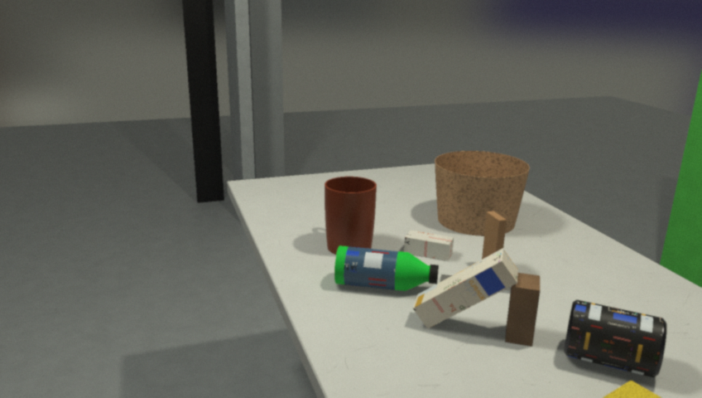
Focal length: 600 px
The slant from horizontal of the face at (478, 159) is 84°.
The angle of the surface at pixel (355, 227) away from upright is 3°.
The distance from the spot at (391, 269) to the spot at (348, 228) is 6 inches.
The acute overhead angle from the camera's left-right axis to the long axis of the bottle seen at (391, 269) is 11°.
